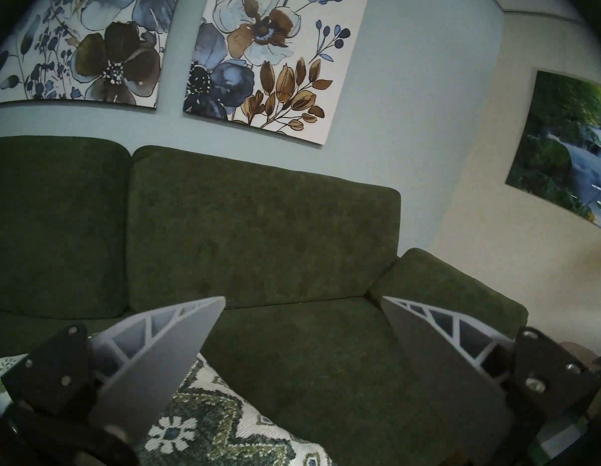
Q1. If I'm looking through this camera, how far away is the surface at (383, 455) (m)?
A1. Roughly 0.409 m from the viewpoint.

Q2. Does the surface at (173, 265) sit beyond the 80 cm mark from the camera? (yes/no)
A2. No.

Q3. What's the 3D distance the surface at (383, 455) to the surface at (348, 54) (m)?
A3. Estimated: 1.333 m.

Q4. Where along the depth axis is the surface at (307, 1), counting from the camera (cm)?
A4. Its depth is about 78.8 cm.

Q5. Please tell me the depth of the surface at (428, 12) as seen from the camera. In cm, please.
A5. Somewhere near 101.0 cm.

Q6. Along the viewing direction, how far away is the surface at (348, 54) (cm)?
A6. The camera is 95.3 cm from the surface at (348, 54).

